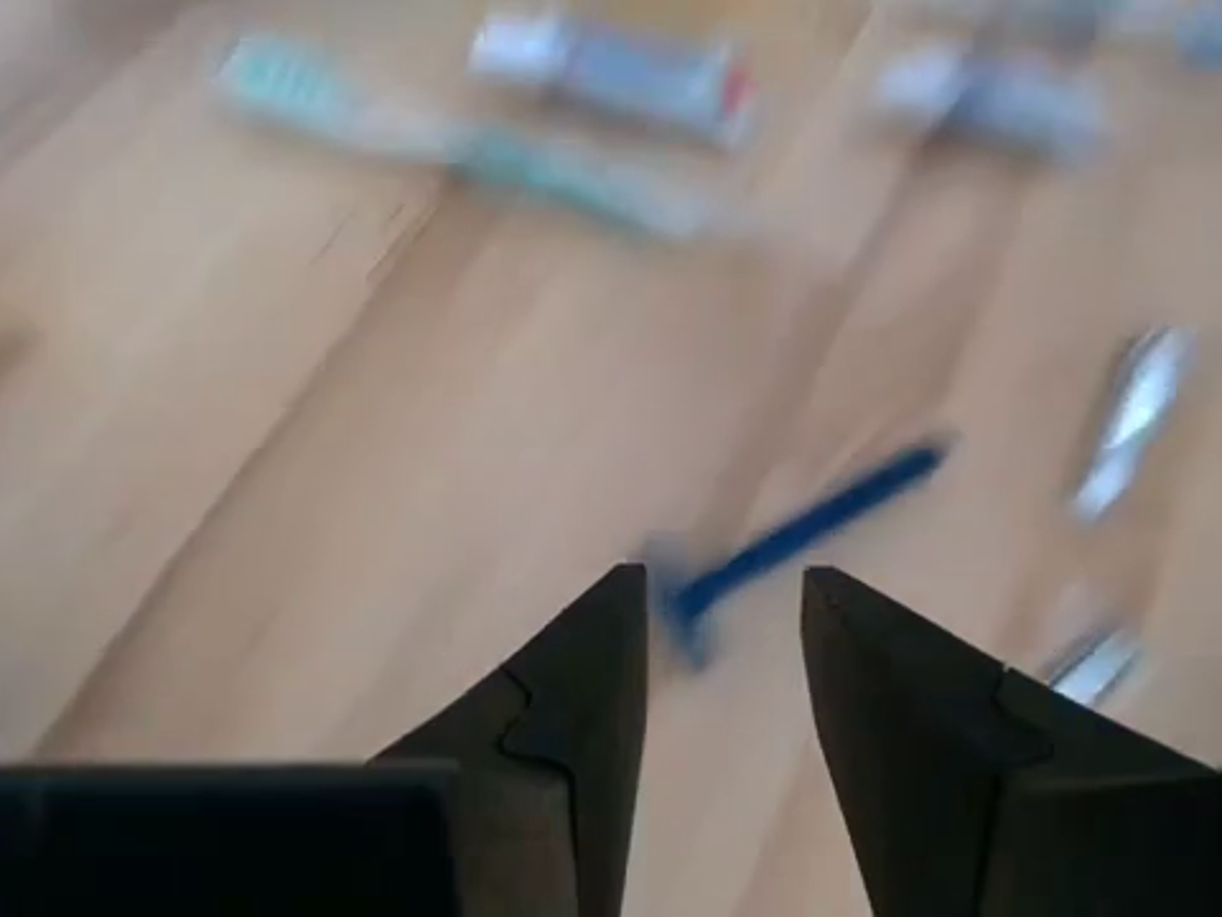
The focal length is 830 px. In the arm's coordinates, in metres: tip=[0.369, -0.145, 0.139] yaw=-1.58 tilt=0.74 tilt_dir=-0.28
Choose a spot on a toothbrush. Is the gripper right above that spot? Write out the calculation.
Toothbrush: at (281, 85)
Where the gripper would land: (576, 697)
Gap right in the picture ≈ -0.105 m
Gap up in the picture ≈ 0.186 m
Picture right, in the arm's axes = (cos(yaw), sin(yaw)) = (cos(-1.58), sin(-1.58)) = (-0.009, -1.000)
Picture up, in the arm's axes = (-sin(yaw), cos(yaw)) = (1.000, -0.009)
Move = gap right × picture right + gap up × picture up = -0.105 × (-0.009, -1.000) + 0.186 × (1.000, -0.009) = (0.187, 0.103) m
Target = tip + move = (0.369, -0.145) + (0.187, 0.103) = (0.556, -0.042) m
Length of the move = √(0.187² + 0.103²) = 0.213 m
Lined up (within 0.02 m)? 0.213 ≥ 0.02, so no
